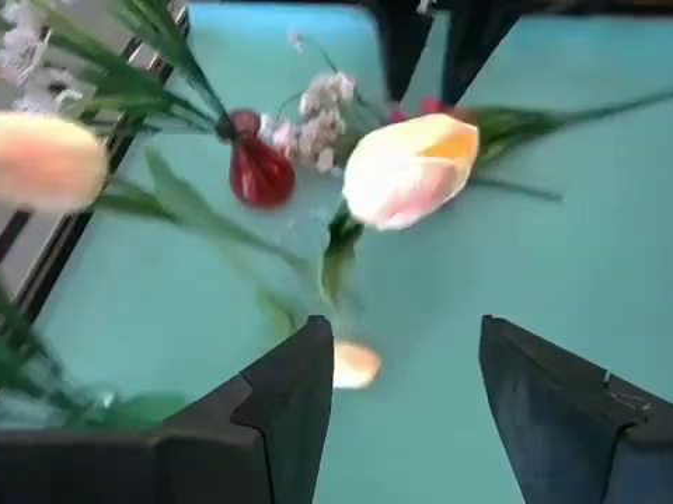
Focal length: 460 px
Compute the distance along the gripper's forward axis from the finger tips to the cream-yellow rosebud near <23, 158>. 3.6 centimetres
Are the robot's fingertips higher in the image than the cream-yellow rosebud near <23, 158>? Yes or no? No
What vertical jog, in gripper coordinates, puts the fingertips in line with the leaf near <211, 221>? 7.6 centimetres down
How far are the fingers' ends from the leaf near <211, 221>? 42.2 centimetres
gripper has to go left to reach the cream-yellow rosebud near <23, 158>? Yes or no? Yes
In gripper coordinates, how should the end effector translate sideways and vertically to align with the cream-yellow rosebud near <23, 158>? 11.1 centimetres left, 3.7 centimetres up
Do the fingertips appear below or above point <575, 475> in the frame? Above
